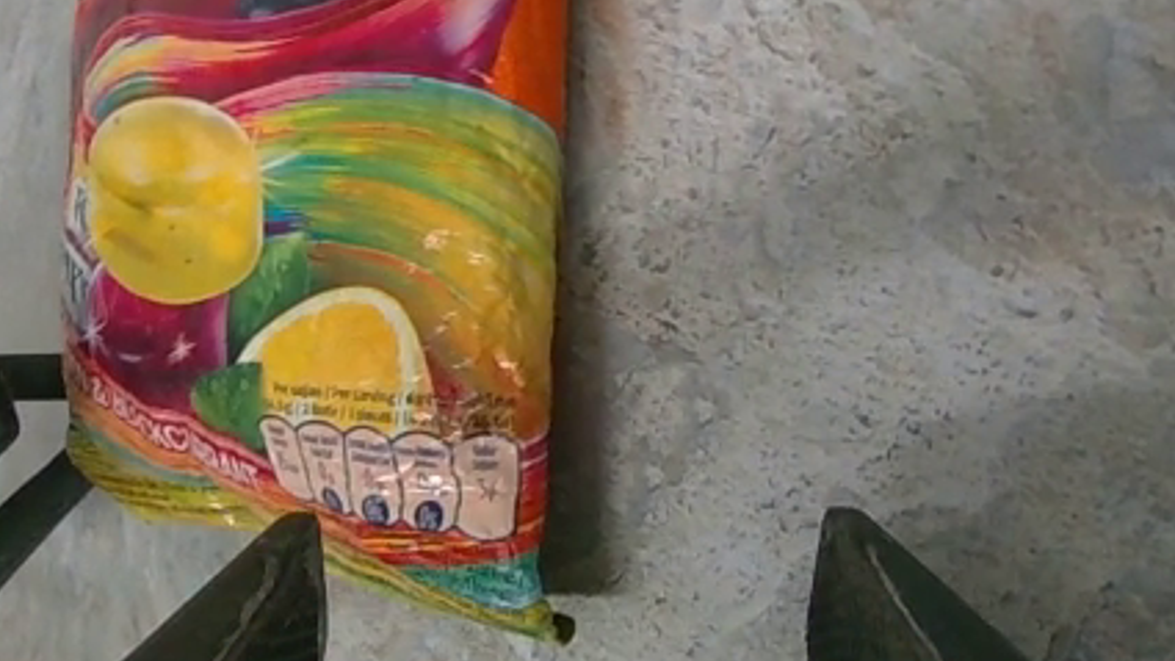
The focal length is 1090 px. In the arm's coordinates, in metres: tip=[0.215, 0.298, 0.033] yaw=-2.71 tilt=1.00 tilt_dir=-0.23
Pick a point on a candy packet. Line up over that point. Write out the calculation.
Candy packet: pixel (319, 123)
Where the gripper would land: (763, 530)
Gap right in the image ≈ -0.049 m
Gap up in the image ≈ 0.046 m
Image right, in the arm's axes = (cos(yaw), sin(yaw)) = (cos(-2.71), sin(-2.71)) = (-0.908, -0.418)
Image up, in the arm's axes = (-sin(yaw), cos(yaw)) = (0.418, -0.908)
Move = gap right · image right + gap up · image up = -0.049 · (-0.908, -0.418) + 0.046 · (0.418, -0.908) = (0.064, -0.021) m
Target = tip + move = (0.215, 0.298) + (0.064, -0.021) = (0.279, 0.277) m
Length of the move = √(0.064² + (-0.021)²) = 0.067 m
Lined up before moving (within 0.02 m)? 0.067 ≥ 0.02, so no
